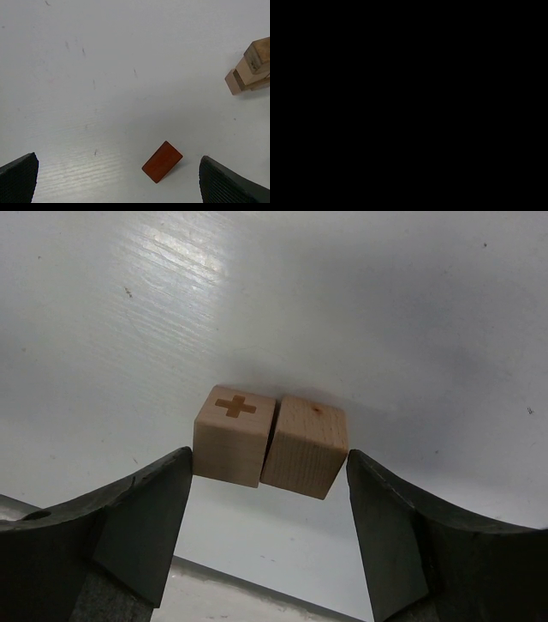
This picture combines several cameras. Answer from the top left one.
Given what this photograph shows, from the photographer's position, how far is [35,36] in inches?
17.59

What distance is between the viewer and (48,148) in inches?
15.18

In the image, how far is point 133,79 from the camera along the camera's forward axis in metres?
0.426

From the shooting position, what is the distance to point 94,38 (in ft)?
1.472

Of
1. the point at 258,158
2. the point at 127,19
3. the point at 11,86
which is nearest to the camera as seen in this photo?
the point at 258,158

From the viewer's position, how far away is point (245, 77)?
373mm

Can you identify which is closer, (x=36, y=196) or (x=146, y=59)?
(x=36, y=196)

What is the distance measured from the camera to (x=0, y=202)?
0.334ft

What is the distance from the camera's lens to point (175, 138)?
39.7 cm

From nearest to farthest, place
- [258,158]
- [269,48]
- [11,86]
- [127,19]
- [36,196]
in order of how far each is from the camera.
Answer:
[269,48] < [36,196] < [258,158] < [11,86] < [127,19]

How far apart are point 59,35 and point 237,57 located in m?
0.280

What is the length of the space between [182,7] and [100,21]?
0.137 meters

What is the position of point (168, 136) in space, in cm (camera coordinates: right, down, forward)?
(4.7, 5.0, 39.7)

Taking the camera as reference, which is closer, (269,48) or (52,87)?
(269,48)

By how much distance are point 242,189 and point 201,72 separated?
354mm

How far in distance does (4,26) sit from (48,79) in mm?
121

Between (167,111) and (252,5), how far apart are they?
0.779 feet

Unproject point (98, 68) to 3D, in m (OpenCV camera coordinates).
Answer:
(-0.056, -0.049, 0.431)

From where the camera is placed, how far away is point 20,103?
1.336ft

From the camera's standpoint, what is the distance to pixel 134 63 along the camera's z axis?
0.436 metres

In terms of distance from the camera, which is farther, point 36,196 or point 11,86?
point 11,86

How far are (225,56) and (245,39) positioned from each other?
48 millimetres

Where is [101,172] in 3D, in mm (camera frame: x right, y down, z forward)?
(-46, 97, 376)
